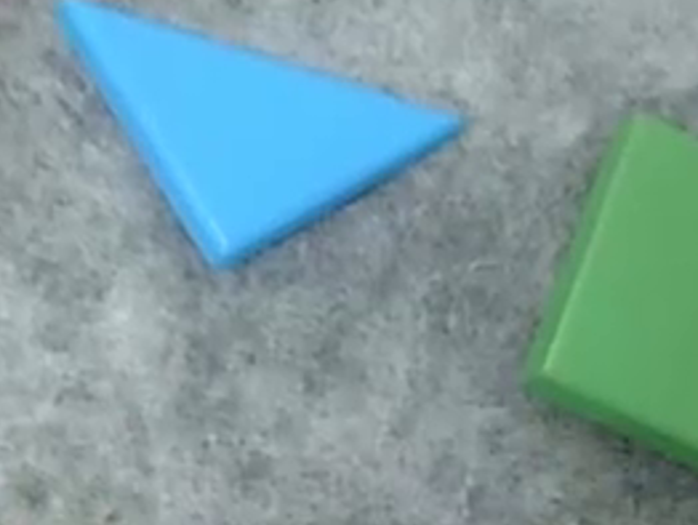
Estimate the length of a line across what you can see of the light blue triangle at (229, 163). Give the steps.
Real span ≈ 2.4 cm
Edge pixels: (202, 256), (263, 54)
Span in pixels = sqrt((263 - 202)^2 + (256 - 54)^2) = 211 px
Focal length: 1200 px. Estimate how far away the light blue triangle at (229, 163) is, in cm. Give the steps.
Distance from the camera = focal length * real span / span in pixels = 1200 * 2.4 / 211 = 13.6 cm
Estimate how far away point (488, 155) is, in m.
0.15
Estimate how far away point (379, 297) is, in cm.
14.5
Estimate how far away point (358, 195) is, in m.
0.14
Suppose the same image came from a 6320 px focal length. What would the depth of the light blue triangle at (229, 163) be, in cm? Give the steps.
Distance from the camera = focal length * real span / span in pixels = 6320 * 2.4 / 211 = 71.9 cm
